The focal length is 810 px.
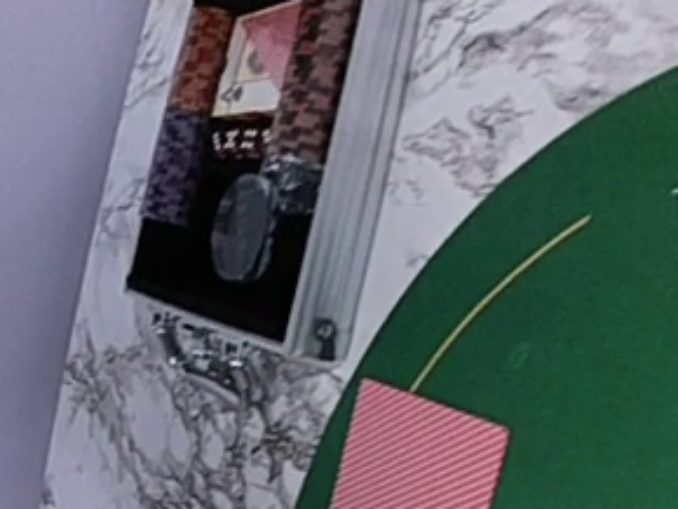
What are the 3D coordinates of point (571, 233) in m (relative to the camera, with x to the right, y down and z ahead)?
(0.083, -0.008, 0.281)

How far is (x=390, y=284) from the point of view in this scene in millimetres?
359

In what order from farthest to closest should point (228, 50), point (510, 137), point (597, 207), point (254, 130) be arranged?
1. point (228, 50)
2. point (254, 130)
3. point (510, 137)
4. point (597, 207)

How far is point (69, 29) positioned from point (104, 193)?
0.15 m

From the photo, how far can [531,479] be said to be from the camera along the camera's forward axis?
0.27 meters

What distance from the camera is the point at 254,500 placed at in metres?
0.41

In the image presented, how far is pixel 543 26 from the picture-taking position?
314 millimetres

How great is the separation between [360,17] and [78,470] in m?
0.44

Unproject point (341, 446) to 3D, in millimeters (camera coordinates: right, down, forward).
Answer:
(2, 86, 355)

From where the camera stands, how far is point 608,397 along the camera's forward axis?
0.25 metres

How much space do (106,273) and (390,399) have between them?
1.231ft

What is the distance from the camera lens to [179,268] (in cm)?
48.2

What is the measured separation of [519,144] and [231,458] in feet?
0.77

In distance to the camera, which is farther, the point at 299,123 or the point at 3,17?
the point at 3,17

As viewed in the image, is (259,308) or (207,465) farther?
(207,465)

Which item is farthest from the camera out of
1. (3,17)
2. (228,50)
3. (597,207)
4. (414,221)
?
(3,17)

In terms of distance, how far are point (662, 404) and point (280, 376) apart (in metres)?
0.22

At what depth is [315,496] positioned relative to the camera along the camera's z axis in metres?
0.36

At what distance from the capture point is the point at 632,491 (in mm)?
236

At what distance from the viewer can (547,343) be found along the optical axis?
0.912 feet

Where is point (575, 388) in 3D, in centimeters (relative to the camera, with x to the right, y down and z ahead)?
(8.1, 4.4, 26.4)

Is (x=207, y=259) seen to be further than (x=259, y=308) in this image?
Yes

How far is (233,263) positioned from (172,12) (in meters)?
0.30
